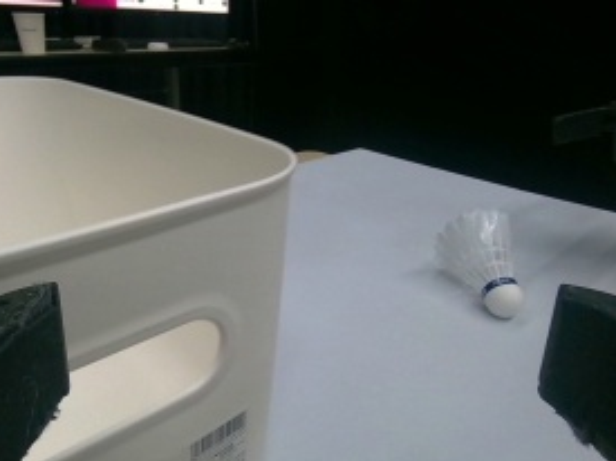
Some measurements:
So how long's the white shuttlecock, in cm? No need to be exact. Reply in plain English.

My estimate is 8 centimetres.

How far into the scene is the white shuttlecock, counting from the camera, in cm? No need to be exact. Reply in plain English.

That's 37 centimetres.

depth of the barcode sticker
(Unit: cm) No need to be exact. Reply in plain English.

Looks like 18 centimetres.

Please work out how wide the white shuttlecock is. (Unit: cm) No need to be exact. Reply in plain English.

Something like 4 centimetres.

